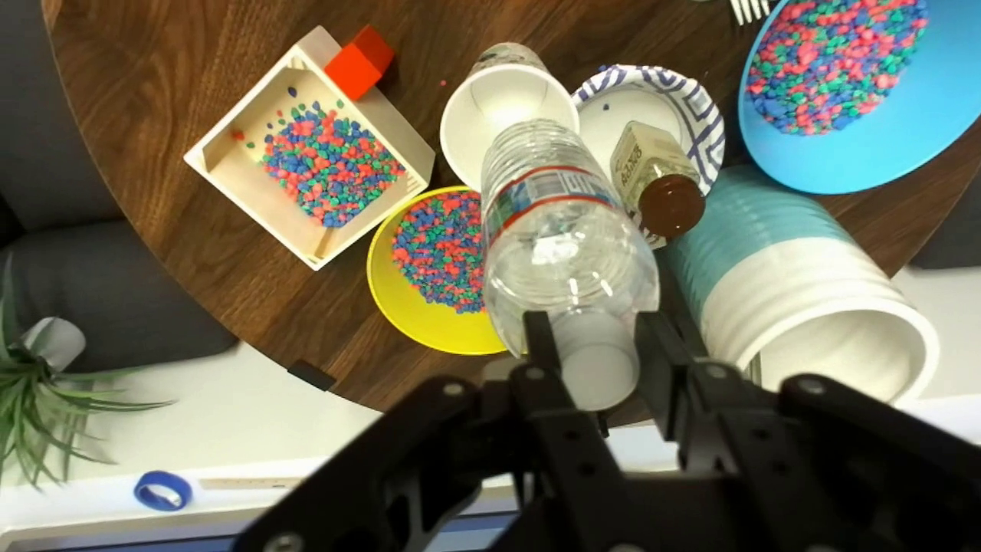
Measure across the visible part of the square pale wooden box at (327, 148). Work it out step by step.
Actual size: about 14.4 cm
Edge pixels: (255, 221), (382, 94)
Apparent size = sqrt((382 - 255)^2 + (221 - 94)^2) = 180 px
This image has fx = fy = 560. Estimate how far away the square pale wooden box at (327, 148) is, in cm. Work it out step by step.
Depth = focal length * actual size / apparent size = 560 * 14.4 / 180 = 44.8 cm
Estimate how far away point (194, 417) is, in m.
1.165
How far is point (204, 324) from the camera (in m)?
1.212
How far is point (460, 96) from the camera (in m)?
0.344
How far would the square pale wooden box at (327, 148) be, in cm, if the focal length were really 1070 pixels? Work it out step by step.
Depth = focal length * actual size / apparent size = 1070 * 14.4 / 180 = 85.6 cm
